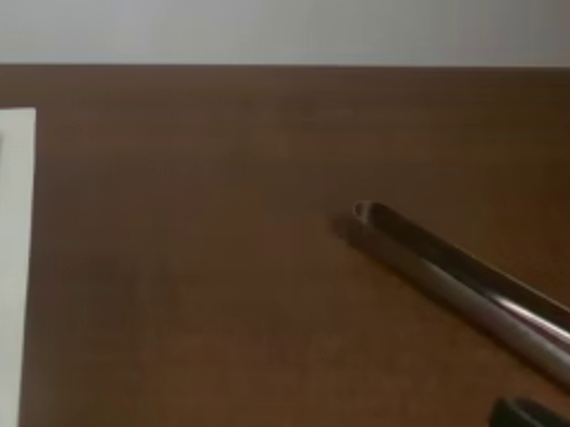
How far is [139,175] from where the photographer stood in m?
0.473

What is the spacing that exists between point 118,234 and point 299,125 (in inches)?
7.21

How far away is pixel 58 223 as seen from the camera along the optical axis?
420 millimetres

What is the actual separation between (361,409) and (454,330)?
0.074 m

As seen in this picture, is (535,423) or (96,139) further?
(96,139)

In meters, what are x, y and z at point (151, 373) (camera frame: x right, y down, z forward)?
(-0.058, 0.069, 0.337)

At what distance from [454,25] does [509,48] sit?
53 millimetres

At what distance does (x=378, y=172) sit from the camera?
511 mm

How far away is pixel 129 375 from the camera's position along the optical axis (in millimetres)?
334

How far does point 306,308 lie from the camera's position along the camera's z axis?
38.9 centimetres

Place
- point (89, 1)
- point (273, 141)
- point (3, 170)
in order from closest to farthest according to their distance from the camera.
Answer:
point (3, 170)
point (273, 141)
point (89, 1)

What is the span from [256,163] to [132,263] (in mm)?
135

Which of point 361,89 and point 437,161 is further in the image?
point 361,89

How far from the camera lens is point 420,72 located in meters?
0.654

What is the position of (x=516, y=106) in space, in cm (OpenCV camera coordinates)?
(16.5, -8.1, 61.8)

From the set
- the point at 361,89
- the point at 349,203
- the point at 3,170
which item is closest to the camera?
the point at 3,170

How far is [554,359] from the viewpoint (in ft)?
1.212

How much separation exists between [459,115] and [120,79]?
0.822 feet

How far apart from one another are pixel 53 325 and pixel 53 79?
0.931 feet

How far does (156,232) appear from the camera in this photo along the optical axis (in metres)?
0.426

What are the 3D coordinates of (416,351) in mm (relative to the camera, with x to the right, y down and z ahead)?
(56, 61, 375)

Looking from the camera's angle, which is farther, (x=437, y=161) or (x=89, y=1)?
(x=89, y=1)

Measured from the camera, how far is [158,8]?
0.594 meters
